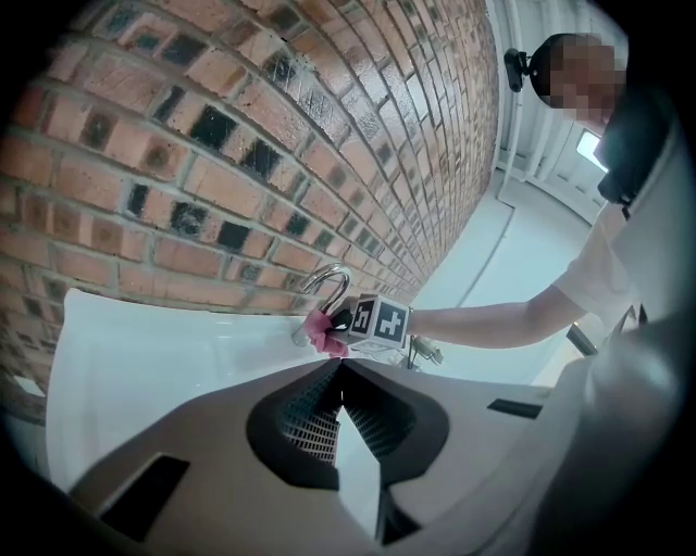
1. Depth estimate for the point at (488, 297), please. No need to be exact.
1.17m
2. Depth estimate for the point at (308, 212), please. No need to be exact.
0.29m
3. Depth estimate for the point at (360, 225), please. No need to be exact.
0.41m
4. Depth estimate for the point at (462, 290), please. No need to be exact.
1.31m
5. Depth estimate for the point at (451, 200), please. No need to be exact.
0.74m
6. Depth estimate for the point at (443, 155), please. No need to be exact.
0.45m
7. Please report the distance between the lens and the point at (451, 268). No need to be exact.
1.39m
